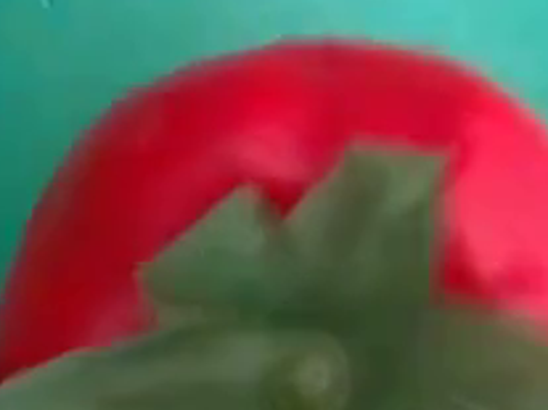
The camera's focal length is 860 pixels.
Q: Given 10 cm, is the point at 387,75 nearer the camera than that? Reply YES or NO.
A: YES
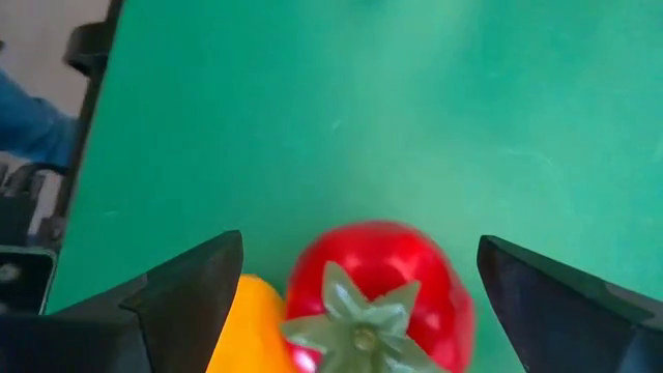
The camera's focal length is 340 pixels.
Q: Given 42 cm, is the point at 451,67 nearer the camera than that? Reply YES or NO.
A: YES
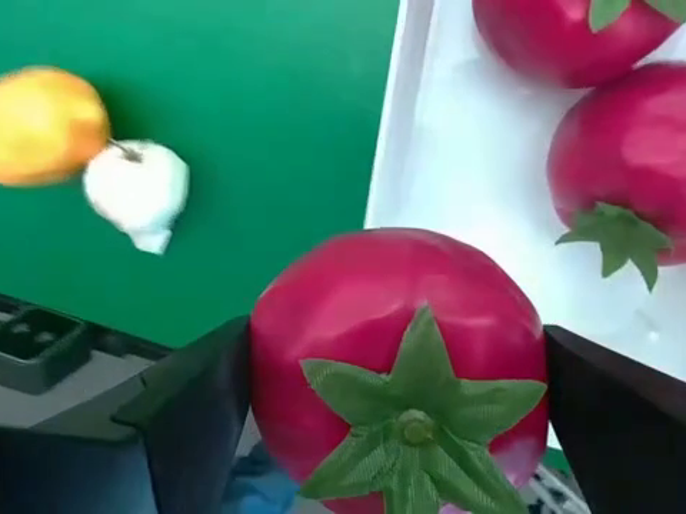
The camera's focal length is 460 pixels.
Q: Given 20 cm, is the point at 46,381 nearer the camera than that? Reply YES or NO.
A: NO
